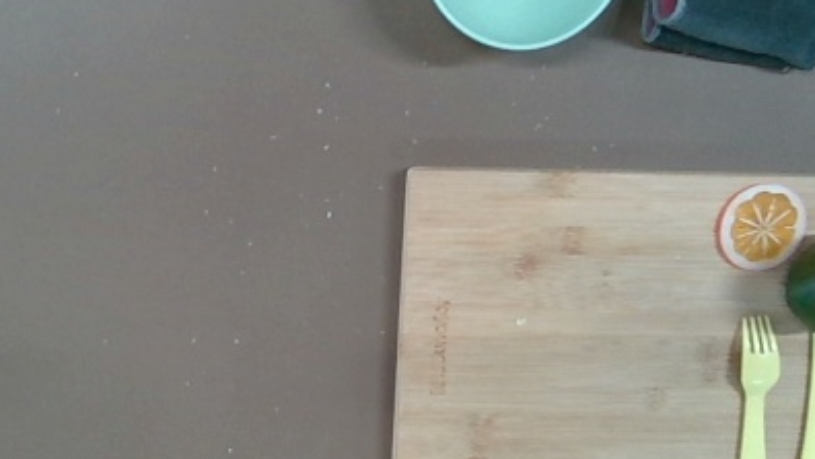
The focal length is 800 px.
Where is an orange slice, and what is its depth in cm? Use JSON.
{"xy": [762, 221], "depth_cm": 51.2}
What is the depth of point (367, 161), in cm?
52.3
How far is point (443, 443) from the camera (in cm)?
55.5
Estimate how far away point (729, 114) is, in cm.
51.6
